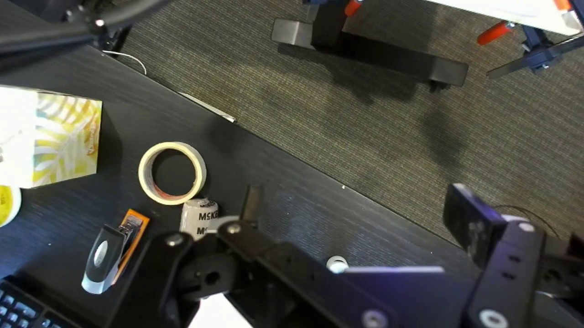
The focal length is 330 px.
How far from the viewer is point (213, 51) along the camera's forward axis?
1216 mm

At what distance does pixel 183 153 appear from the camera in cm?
51.4

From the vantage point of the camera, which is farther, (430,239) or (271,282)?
(430,239)

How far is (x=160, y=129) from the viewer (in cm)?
51.1

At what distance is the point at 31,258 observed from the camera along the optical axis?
53.5 centimetres

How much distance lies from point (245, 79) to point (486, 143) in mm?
909

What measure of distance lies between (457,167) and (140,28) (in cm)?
126.8

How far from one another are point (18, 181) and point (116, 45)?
1.000 m

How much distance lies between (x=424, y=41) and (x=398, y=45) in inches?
3.50

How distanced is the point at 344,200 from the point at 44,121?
40.7 centimetres

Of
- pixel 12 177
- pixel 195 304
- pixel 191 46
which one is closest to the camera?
pixel 195 304

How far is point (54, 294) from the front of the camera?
54.0 cm

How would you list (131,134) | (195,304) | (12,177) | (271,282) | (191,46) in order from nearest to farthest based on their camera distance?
(271,282), (195,304), (12,177), (131,134), (191,46)

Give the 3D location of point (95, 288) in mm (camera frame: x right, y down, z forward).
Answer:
(-282, 176, 477)

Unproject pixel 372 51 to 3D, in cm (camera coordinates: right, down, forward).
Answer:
(26.2, -37.9, 111.7)

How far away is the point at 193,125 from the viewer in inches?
20.07

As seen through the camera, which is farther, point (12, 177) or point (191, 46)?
point (191, 46)

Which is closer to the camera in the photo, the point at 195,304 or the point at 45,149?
the point at 195,304

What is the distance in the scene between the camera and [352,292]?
77 mm

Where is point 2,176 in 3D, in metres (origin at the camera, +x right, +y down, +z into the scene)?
(-0.337, 0.013, 0.388)

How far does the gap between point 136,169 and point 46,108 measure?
0.151 meters

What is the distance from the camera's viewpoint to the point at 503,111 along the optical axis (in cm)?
121.1

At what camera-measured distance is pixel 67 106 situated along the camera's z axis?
432mm
